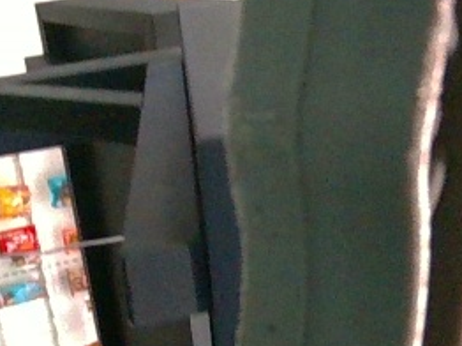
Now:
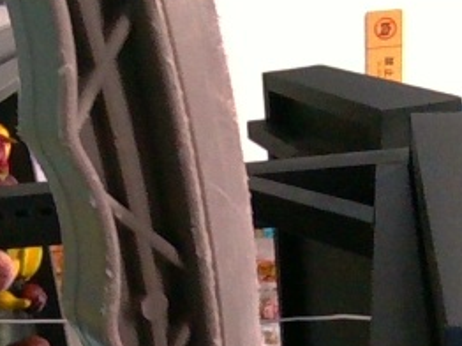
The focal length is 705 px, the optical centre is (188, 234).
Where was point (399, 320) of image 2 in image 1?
[163, 177]
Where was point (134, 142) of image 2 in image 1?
moved
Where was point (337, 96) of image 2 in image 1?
[110, 10]
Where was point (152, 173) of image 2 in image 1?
moved
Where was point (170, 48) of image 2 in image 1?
moved
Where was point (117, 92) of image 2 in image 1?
moved
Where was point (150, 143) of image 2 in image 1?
moved
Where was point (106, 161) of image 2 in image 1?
moved
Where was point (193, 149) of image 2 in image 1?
moved
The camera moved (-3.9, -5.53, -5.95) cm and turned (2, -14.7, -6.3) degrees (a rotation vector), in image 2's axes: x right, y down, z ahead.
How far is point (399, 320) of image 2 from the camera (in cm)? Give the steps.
Match in image 1: (163, 177)
Lens distortion: small
Without the rotation = (163, 177) rotated by (-2, 14.7, 6.3) degrees = (351, 208)
Disparity in y = 208 - 320 = -112 px
Pixels from centre = 208 - 234 = -26 px
Depth = (focal length * move down - pixels from centre * move ahead) / disparity = (705 * (-5.53) - (-26) * (-5.95)) / (-112) = (-3898.65 - 154.7) / (-112) = -4053.35 / (-112) = 36.2 cm
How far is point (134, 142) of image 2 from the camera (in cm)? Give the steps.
Match in image 1: it moved, so can't triangulate
Depth by eye ≈ 8.7 cm
